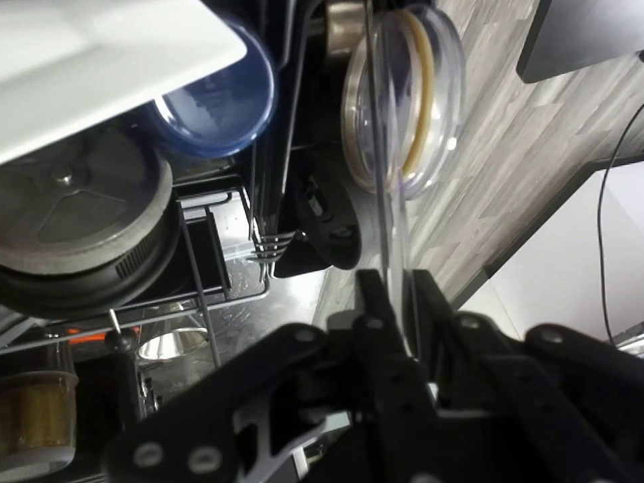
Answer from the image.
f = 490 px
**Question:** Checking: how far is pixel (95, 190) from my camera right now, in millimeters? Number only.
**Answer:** 229

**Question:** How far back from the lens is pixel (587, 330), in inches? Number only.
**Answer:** 133.3

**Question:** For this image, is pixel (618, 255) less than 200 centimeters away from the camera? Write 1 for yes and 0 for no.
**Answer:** 0

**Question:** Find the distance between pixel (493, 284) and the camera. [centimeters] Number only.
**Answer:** 423.4

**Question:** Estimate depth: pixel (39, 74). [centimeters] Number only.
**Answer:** 15.8

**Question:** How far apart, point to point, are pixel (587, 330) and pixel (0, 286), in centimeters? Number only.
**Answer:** 375.6

